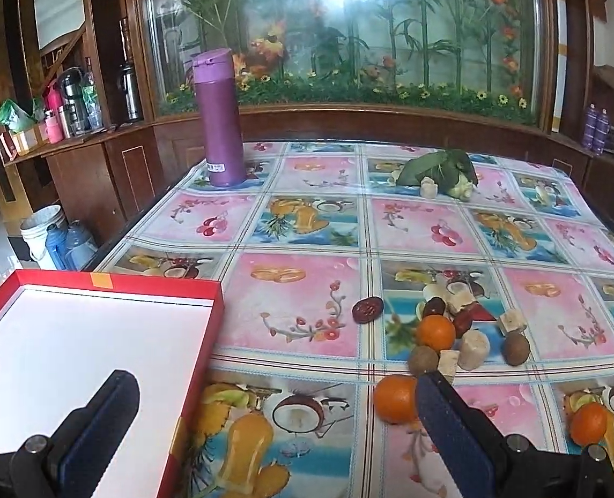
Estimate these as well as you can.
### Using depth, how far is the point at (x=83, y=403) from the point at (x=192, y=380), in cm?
9.5 cm

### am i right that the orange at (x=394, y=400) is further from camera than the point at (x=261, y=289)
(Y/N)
N

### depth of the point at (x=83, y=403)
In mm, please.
181 mm

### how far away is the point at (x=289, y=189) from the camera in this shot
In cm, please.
49.4 cm

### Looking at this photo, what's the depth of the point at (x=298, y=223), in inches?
16.0 in

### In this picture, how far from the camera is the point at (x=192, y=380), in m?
0.186 m

